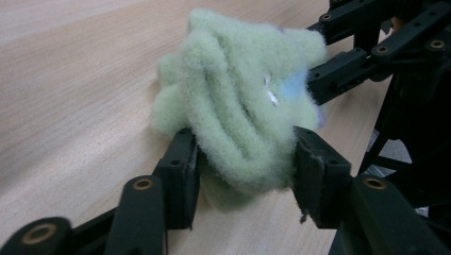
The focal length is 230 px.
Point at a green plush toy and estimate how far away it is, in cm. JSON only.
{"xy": [234, 95], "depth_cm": 8.6}
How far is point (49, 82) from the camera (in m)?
0.104
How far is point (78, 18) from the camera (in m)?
0.123
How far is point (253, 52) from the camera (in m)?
0.100
